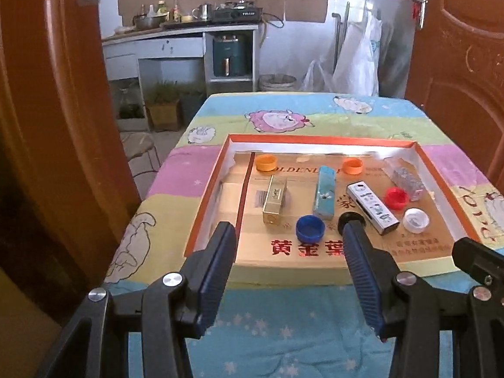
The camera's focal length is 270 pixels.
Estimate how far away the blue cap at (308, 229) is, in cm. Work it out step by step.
Actual size ≈ 3.0 cm
Endpoints: (295, 229), (324, 229)
Size in the image = 324 - 295 = 29 px
Distance = focal length × actual size / size in the image = 270 × 3.0 / 29 = 27.9 cm
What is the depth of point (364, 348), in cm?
17.0
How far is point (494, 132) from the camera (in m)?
0.597
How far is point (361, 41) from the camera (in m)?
1.355
